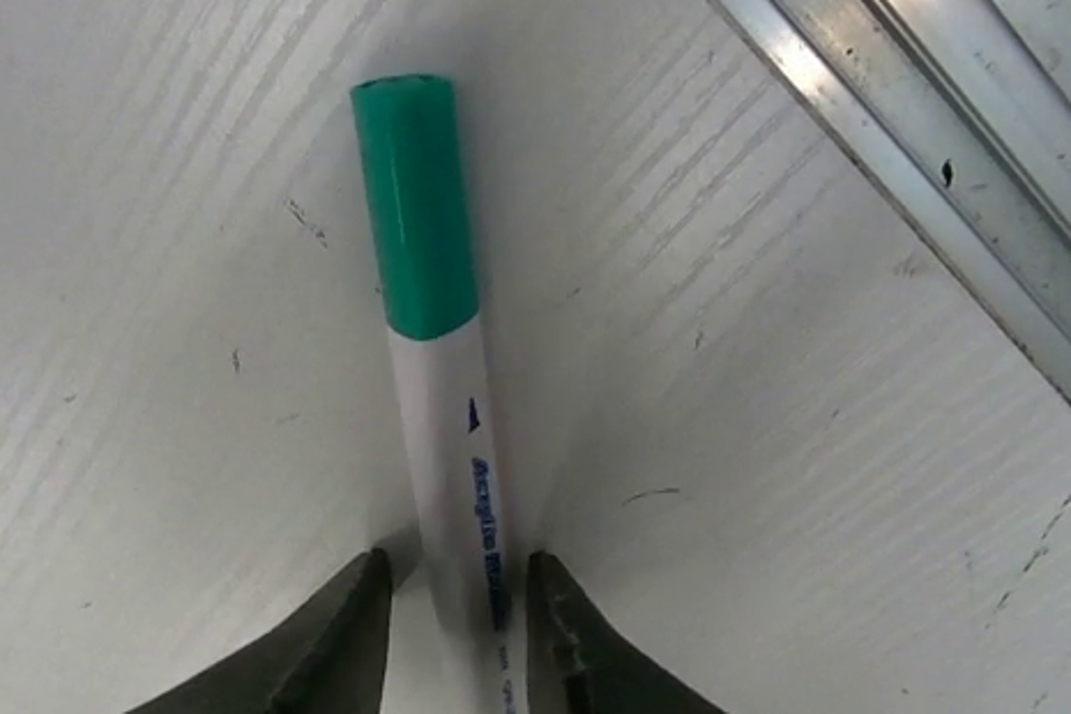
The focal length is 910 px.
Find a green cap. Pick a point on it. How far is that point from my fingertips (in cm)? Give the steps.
Where the fingertips would meet: at (455, 577), depth ≈ 14.9 cm
Green cap: at (404, 111), depth ≈ 10.4 cm
Forward = object depth - fingertip depth = 10.4 - 14.9 = -4.5 cm
Right of the fingertips ≈ -0.4 cm
Down from the fingertips ≈ -5.9 cm
Total distance = √(forward² + right² + down²) = √((-4.5)² + (-0.4)² + (-5.9)²) = 7.4 cm
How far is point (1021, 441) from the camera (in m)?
0.136
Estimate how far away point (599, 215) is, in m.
0.119
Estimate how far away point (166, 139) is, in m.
0.114
